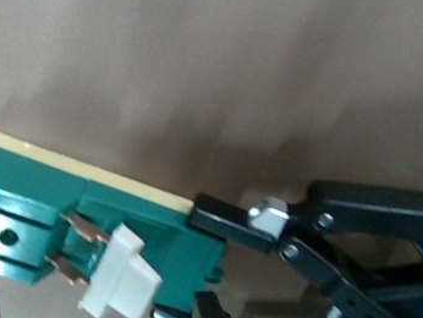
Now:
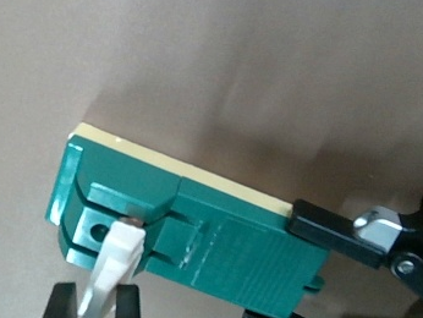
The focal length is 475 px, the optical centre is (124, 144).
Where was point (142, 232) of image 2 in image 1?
[48, 235]
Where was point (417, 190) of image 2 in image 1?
[305, 180]
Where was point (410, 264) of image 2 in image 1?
[294, 248]
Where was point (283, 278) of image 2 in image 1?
[186, 270]
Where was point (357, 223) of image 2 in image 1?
[251, 213]
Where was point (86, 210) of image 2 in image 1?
out of view
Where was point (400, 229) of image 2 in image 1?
[286, 217]
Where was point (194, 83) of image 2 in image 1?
[99, 88]
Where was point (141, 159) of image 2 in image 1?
[49, 163]
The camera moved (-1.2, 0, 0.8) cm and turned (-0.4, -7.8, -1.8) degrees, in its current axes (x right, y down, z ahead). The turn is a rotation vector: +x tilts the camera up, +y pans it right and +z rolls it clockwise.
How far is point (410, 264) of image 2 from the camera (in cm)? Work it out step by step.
Same point in image 1: (294, 248)
Lens distortion: small
Corrected for the turn = (294, 248) rotated by (0.4, 7.8, 1.8) degrees = (367, 257)
Parallax in x = 367 − 410 = -43 px
Pixels from centre = 367 − 124 = 243 px
Depth = (focal length × move right − pixels from centre × move ahead) ÷ parallax = (475 × (-1.2) − 243 × 0.8) ÷ (-43) = (-570 − 194.4) ÷ (-43) = -764.4 ÷ (-43) = 17.8 cm
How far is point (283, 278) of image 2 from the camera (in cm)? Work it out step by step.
Same point in image 1: (186, 270)
Lens distortion: small
Corrected for the turn = (186, 270) rotated by (0.4, 7.8, 1.8) degrees = (249, 273)
Parallax in x = 249 − 283 = -34 px
Pixels from centre = 249 − 124 = 125 px
Depth = (focal length × move right − pixels from centre × move ahead) ÷ parallax = (475 × (-1.2) − 125 × 0.8) ÷ (-34) = (-570 − 100) ÷ (-34) = -670 ÷ (-34) = 19.7 cm
